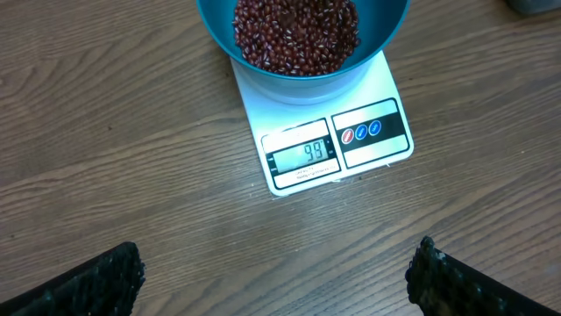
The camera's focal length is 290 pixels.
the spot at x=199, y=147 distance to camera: 30 cm.
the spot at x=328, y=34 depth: 26 cm.
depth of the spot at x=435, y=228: 29 cm.
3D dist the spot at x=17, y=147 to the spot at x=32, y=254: 12 cm.
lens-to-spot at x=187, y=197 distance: 30 cm.
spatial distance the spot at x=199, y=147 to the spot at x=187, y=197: 5 cm.
